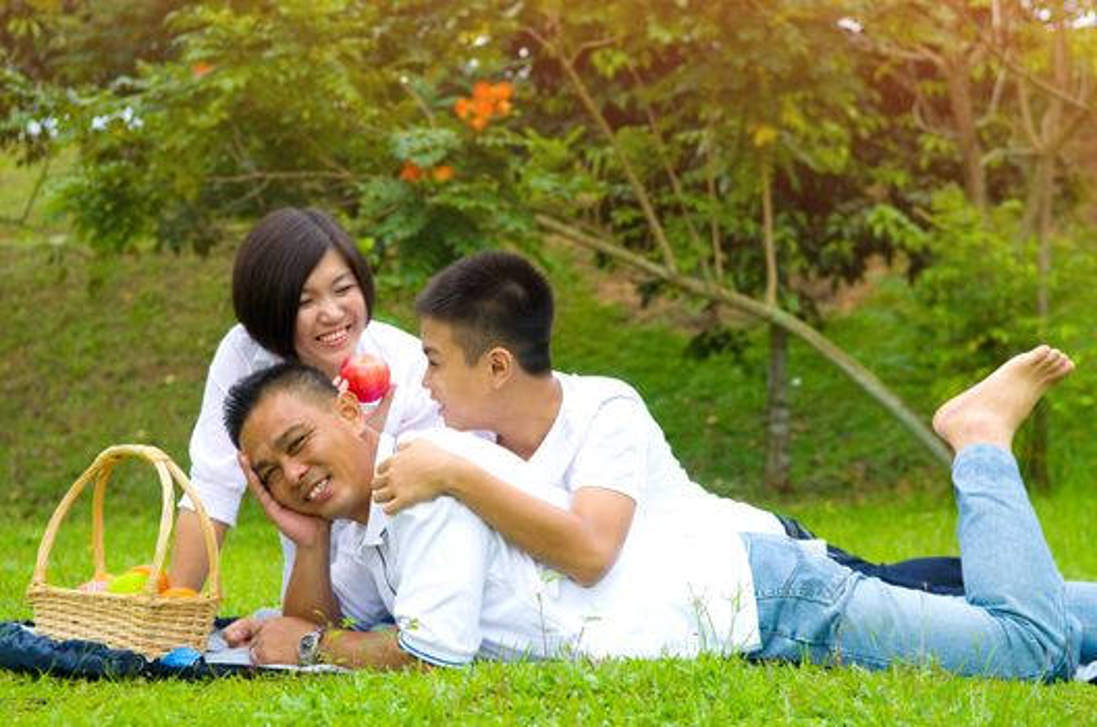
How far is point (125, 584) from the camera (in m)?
4.678
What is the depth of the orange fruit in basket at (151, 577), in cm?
462.9
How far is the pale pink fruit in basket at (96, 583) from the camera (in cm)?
472.7
